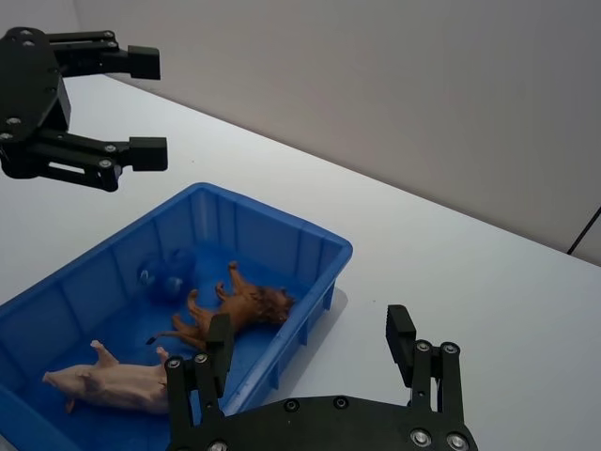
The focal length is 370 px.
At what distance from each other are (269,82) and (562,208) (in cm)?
44.9

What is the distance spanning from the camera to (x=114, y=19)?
2.363 ft

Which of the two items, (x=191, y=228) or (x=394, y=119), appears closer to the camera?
(x=191, y=228)

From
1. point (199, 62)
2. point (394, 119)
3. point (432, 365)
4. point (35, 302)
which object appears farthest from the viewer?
point (199, 62)

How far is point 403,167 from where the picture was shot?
1.771 ft

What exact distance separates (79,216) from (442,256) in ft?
1.439

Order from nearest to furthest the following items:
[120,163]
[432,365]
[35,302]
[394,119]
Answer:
[432,365], [120,163], [35,302], [394,119]

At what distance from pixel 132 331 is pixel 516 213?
1.545 feet

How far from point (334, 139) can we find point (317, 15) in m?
0.174

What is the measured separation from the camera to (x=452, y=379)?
13.6 cm

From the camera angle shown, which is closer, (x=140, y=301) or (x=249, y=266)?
(x=140, y=301)

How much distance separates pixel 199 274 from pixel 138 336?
3.28 inches

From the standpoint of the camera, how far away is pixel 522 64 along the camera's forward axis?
40.0cm

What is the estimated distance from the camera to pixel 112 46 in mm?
219

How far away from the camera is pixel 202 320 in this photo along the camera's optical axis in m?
0.309

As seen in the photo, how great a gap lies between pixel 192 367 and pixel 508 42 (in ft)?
1.470

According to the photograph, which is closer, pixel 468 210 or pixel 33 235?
pixel 33 235

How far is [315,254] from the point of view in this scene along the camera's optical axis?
348mm

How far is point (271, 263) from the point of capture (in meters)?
0.385

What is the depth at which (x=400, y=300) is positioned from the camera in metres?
0.377

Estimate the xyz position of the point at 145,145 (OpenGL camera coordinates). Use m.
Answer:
(-0.078, 0.041, -0.187)

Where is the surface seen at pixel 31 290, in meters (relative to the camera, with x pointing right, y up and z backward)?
(-0.192, -0.047, -0.263)

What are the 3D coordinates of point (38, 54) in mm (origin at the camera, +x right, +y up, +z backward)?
(-138, 91, -194)
